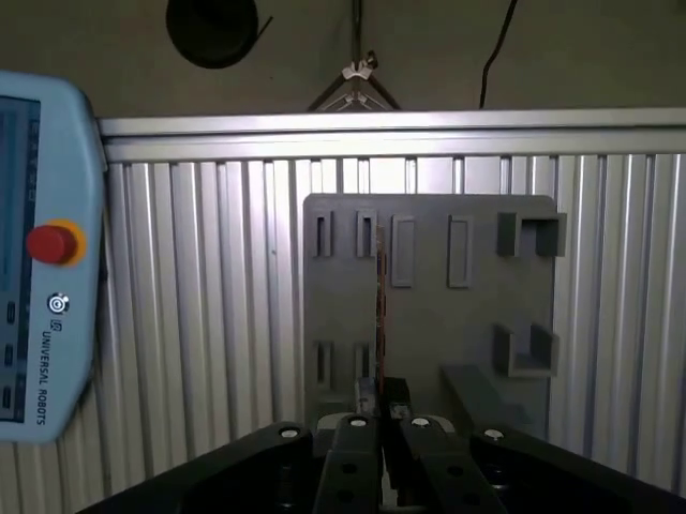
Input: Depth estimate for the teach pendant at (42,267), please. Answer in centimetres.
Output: 32.7 cm
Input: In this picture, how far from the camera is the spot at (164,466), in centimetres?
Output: 37.7 cm
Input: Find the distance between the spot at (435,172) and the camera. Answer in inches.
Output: 13.8 in
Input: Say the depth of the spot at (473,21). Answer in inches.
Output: 43.7 in
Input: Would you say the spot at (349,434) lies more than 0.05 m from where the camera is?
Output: yes
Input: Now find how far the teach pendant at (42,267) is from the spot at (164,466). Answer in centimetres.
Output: 20.1 cm
